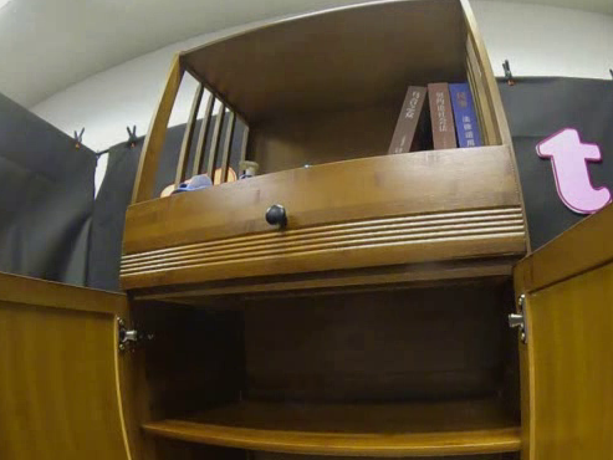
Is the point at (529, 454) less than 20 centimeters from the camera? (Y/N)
N.
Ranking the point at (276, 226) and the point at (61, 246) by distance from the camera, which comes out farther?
The point at (61, 246).
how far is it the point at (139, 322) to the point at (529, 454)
~54.8 centimeters.
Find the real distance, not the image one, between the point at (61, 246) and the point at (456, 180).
~128.7 centimeters.
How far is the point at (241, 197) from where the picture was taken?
~49.8 centimeters.
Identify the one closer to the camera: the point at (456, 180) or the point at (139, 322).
The point at (456, 180).
